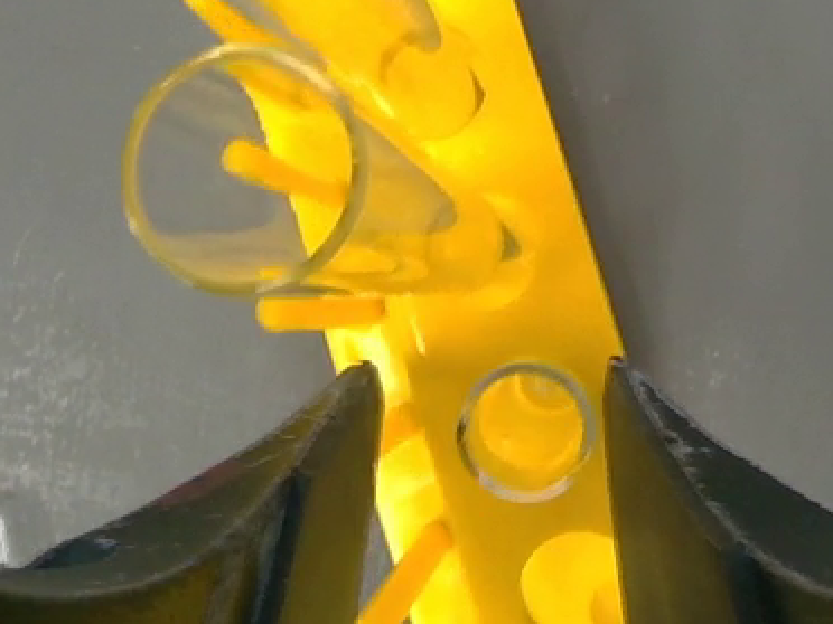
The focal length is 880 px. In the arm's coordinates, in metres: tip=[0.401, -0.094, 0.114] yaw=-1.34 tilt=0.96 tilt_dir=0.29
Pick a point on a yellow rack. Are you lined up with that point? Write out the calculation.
Yellow rack: pixel (549, 262)
Going straight down, the gripper lands at: (495, 386)
Offset right in the picture ≈ 0.009 m
Offset up in the picture ≈ 0.021 m
Picture right, in the arm's axes = (cos(yaw), sin(yaw)) = (cos(-1.34), sin(-1.34)) = (0.229, -0.973)
Picture up, in the arm's axes = (-sin(yaw), cos(yaw)) = (0.973, 0.229)
Move = offset right · picture right + offset up · picture up = 0.009 · (0.229, -0.973) + 0.021 · (0.973, 0.229) = (0.022, -0.004) m
New position = tip + move = (0.401, -0.094) + (0.022, -0.004) = (0.423, -0.098) m
Distance to move = √(0.022² + (-0.004)²) = 0.022 m
Lined up (within 0.02 m)? 0.022 ≥ 0.02, so no
